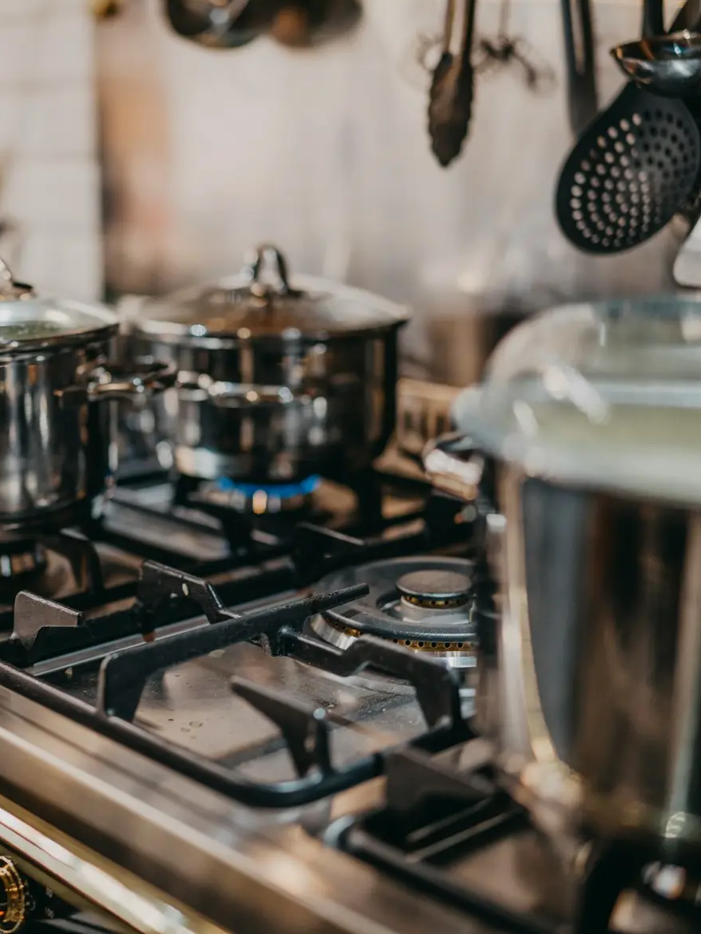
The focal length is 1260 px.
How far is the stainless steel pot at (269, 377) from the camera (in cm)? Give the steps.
Edges: (129, 325), (404, 325)
Physical span: about 27.8 cm
Apparent span = 404 - 129 = 275 px
Distance from the camera = focal length * physical span / apparent span = 1260 * 27.8 / 275 = 127.4 cm
